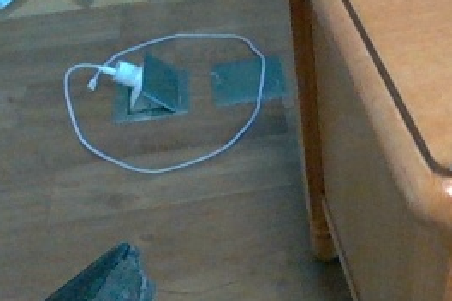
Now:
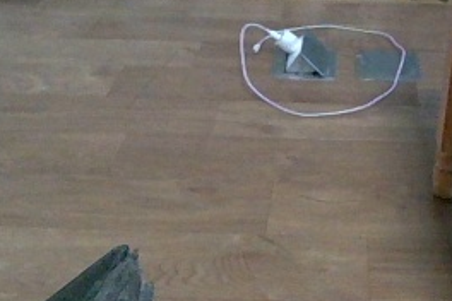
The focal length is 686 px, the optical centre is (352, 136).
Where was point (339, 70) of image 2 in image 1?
[193, 98]
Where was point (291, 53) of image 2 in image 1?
[134, 88]
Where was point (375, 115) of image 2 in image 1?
[239, 155]
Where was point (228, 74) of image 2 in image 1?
[62, 128]
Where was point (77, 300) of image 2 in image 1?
on the gripper
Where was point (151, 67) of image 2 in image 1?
out of view
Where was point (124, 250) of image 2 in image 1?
on the gripper
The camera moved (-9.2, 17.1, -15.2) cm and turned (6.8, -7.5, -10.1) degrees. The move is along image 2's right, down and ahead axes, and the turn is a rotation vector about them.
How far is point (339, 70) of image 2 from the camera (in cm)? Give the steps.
Same point in image 1: (193, 98)
Lens distortion: small
Corrected for the turn = (193, 98) rotated by (-6.8, 7.5, 10.1) degrees = (287, 160)
Shift in y = 160 - 70 = 90 px
Pixels from centre = 160 - 136 = 24 px
Depth = (focal length * move down - pixels from centre * move ahead) / shift = (686 * 17.1 - 24 * (-15.2)) / 90 = (11730.6 - (-364.8)) / 90 = 12095.4 / 90 = 134.4 cm
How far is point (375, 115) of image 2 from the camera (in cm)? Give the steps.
Same point in image 1: (239, 155)
Lens distortion: small
Corrected for the turn = (239, 155) rotated by (-6.8, 7.5, 10.1) degrees = (320, 224)
Shift in y = 224 - 115 = 109 px
Pixels from centre = 224 - 136 = 88 px
Depth = (focal length * move down - pixels from centre * move ahead) / shift = (686 * 17.1 - 88 * (-15.2)) / 109 = (11730.6 - (-1337.6)) / 109 = 13068.2 / 109 = 119.9 cm
